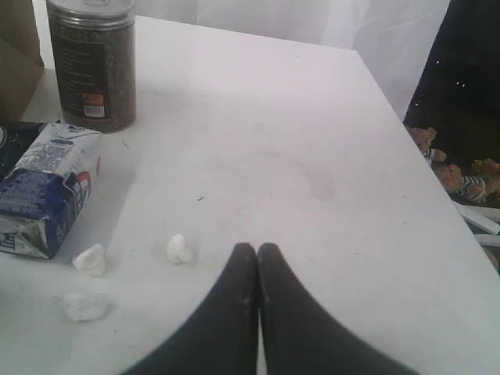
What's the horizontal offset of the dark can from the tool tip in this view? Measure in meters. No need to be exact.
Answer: 0.14 to the left
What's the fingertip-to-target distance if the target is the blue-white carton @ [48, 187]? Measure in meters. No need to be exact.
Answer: 0.20
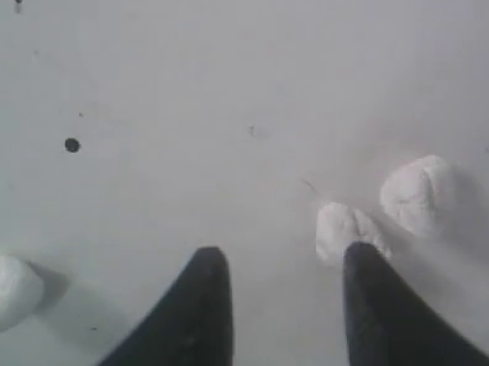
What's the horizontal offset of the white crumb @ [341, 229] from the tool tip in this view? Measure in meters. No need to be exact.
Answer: 0.02 to the right
